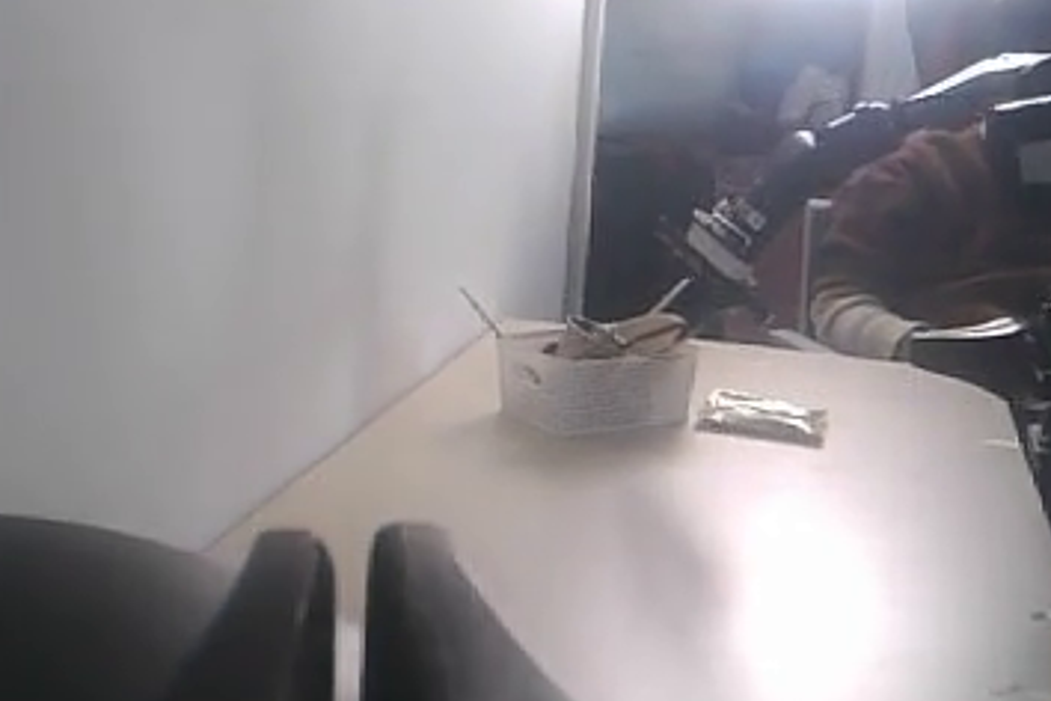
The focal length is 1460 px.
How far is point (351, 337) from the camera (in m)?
1.29
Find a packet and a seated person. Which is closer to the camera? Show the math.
Packet: pixel (761, 420), depth ≈ 140.5 cm
Seated person: pixel (954, 221), depth ≈ 181.9 cm
Depths: 140.5 < 181.9
Closer to the camera: packet
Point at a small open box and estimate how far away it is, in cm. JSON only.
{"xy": [595, 381], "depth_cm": 134.8}
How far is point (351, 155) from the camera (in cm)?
124.9
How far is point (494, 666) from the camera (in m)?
0.09
